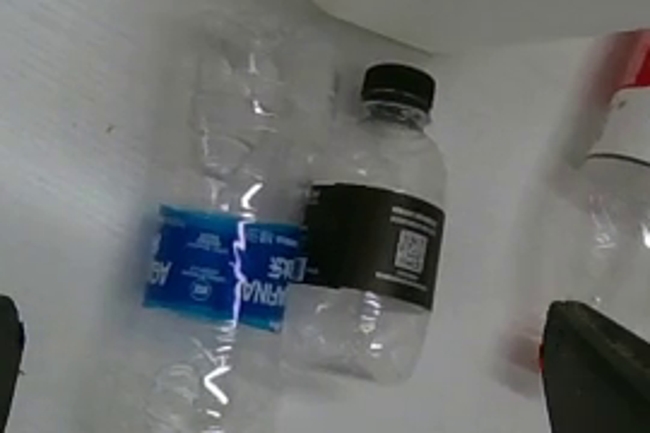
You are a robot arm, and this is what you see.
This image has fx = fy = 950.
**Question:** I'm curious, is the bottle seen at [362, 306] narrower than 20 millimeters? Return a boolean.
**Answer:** false

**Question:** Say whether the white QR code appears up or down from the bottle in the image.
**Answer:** up

